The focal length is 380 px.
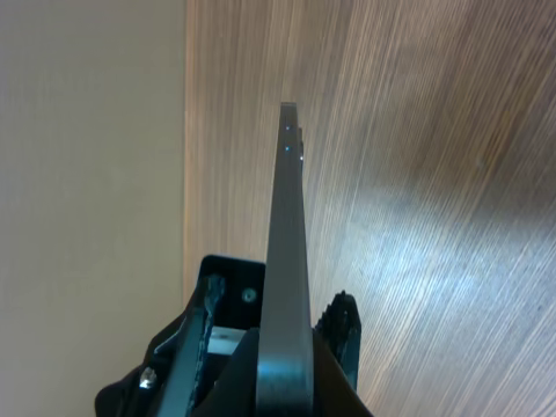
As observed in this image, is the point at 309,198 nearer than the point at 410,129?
No

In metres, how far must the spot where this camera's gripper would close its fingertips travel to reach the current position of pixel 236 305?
0.12

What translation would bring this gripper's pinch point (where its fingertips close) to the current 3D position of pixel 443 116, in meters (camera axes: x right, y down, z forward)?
(0.132, -0.109, 0.205)

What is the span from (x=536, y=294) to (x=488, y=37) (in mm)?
201

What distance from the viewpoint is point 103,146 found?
46.2 cm

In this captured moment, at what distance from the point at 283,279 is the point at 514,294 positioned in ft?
0.99

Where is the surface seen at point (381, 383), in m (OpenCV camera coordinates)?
(0.123, 0.207, 0.440)

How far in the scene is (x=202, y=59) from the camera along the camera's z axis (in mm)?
470

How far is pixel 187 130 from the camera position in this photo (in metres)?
0.54

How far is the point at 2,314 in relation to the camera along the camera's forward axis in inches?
18.10

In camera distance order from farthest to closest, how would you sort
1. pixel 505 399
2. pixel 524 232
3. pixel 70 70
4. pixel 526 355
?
1. pixel 70 70
2. pixel 505 399
3. pixel 526 355
4. pixel 524 232

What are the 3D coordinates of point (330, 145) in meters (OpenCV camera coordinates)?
(0.054, -0.064, 0.382)

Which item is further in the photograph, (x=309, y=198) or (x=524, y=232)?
(x=309, y=198)

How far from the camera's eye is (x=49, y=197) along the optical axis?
17.28 inches

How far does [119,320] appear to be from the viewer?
614mm

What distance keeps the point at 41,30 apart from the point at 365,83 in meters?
0.31

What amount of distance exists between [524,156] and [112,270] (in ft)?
1.73

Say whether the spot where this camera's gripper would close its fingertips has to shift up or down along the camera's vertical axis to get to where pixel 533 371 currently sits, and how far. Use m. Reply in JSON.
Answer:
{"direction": "down", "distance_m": 0.105}

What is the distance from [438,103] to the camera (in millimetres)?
300

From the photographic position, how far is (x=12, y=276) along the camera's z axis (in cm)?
44.7

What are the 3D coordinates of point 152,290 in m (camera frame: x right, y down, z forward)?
(-0.213, 0.139, 0.641)

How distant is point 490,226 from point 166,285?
528 millimetres

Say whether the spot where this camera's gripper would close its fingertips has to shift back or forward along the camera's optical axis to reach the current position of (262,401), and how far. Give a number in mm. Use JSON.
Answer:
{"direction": "back", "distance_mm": 30}

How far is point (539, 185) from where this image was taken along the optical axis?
27.0 cm

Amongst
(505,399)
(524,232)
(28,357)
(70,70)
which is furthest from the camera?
(28,357)

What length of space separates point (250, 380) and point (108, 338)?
0.64 meters

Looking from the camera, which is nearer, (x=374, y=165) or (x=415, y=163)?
(x=415, y=163)
